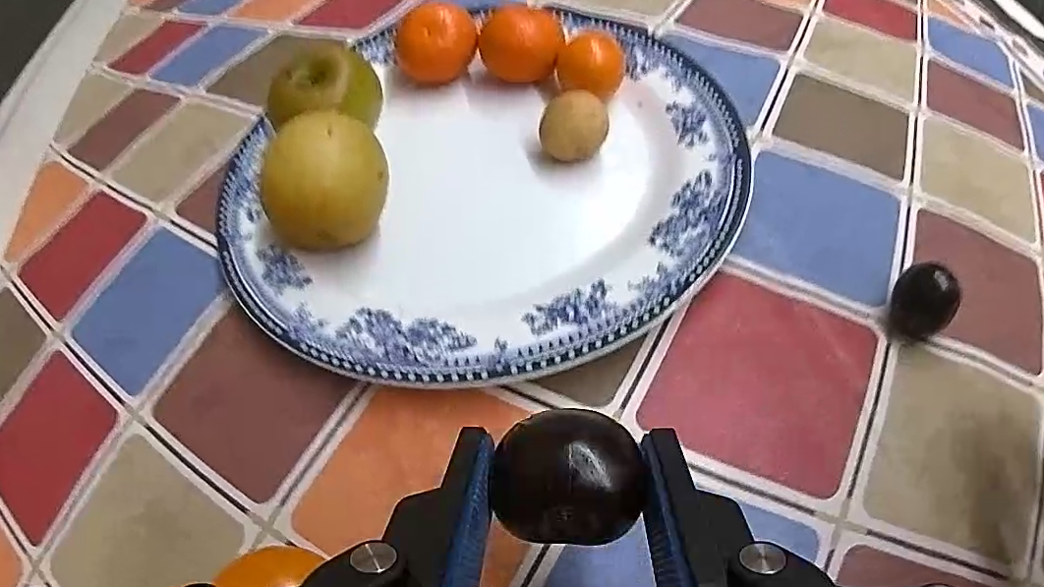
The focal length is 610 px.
> To grasp the small brown round fruit @ (575, 123), what opening width is needed in centimeters? Tell me briefly.
roughly 2.7 centimeters
> How far is it from the small brown round fruit @ (575, 123) over to the blue-patterned white plate @ (504, 265) in centimeters? Tell me briefly.
Approximately 6.3 centimeters.
> How far does the camera sit from the small brown round fruit @ (575, 123) in centimeters? Answer in a sentence.
I'd say 22.6 centimeters.
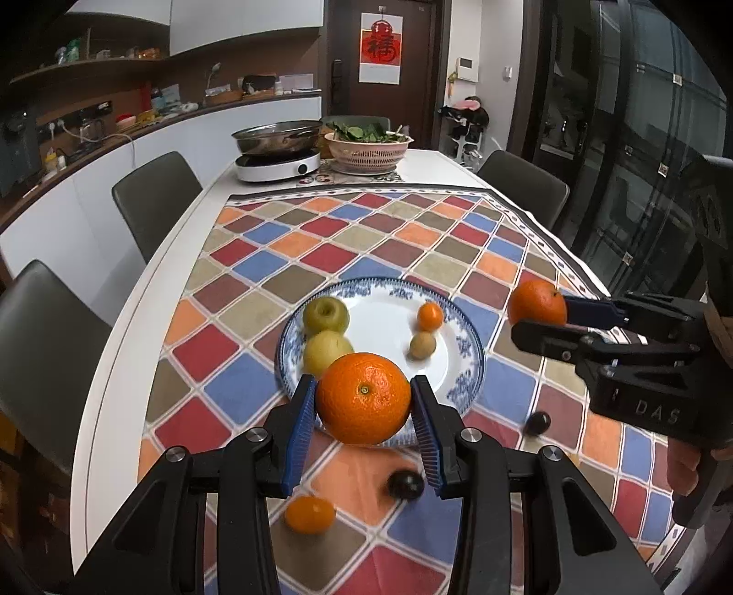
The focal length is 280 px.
> To grasp the small orange @ (362, 393), what opening width is needed in centimeters? Tell me briefly.
roughly 3.6 centimeters
> How far is it from the blue-rimmed white plate @ (383, 306) over to the small orange @ (362, 393) in centimeters? Tell me briefly.
Approximately 25.2 centimeters.
> How far does the camera sit from the green apple @ (326, 312) in centimeters? Answer in a sentence.
I'd say 28.2 centimeters.
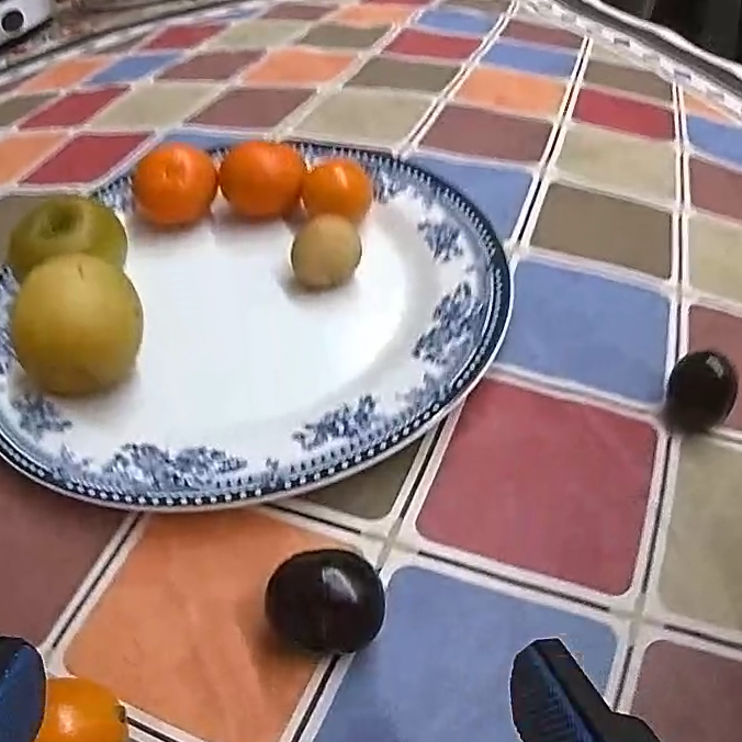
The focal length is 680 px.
> How far is it from the small brown round fruit @ (325, 253) over to the blue-patterned white plate @ (263, 386) in centimeters? Tell me briefly.
Approximately 6.0 centimeters.
> How far does the camera sit from the small brown round fruit @ (325, 253) in centimeters? Answer in a sentence.
I'd say 24.6 centimeters.
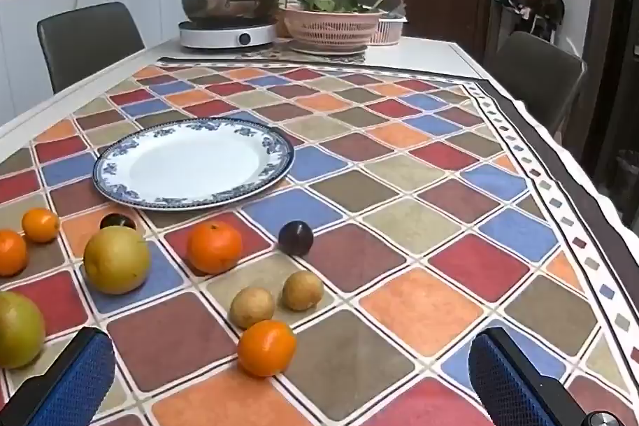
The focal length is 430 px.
> How far is it from the small orange @ (268, 343) over to the blue-rimmed plate @ (198, 164) in centimeters? Tell me briefly.
Approximately 27.9 centimeters.
> How far does the camera sit from the blue-rimmed plate in centimeters? Answer in a sentence.
I'd say 46.3 centimeters.
